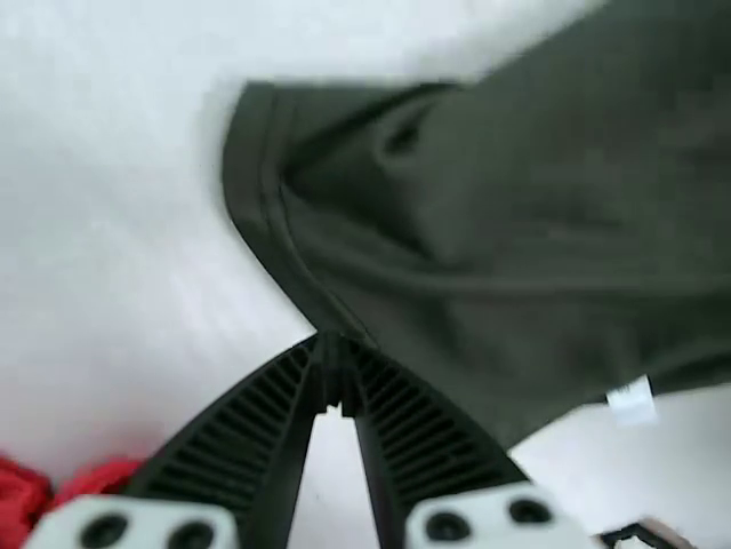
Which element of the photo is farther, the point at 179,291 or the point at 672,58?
the point at 179,291

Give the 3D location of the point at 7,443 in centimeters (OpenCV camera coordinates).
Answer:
(-15.6, 7.3, 22.4)

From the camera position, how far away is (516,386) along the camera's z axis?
0.670 feet

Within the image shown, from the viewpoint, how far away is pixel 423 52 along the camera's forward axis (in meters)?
0.16

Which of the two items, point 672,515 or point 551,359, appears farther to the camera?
point 672,515

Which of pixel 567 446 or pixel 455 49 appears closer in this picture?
pixel 455 49

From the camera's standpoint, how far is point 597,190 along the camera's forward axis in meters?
0.18

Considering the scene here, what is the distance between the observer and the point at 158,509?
2.91 inches

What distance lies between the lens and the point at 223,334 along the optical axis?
0.665 feet

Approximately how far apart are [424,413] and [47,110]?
152mm

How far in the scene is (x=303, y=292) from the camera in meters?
0.19

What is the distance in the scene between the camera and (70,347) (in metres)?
0.20

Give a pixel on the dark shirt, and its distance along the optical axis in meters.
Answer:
(514, 229), 0.181 meters

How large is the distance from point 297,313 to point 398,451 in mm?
115

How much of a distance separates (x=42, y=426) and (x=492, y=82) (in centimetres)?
22.5

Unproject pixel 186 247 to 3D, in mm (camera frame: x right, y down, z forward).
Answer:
(-65, -10, 186)

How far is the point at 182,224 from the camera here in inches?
7.18

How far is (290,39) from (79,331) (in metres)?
0.14
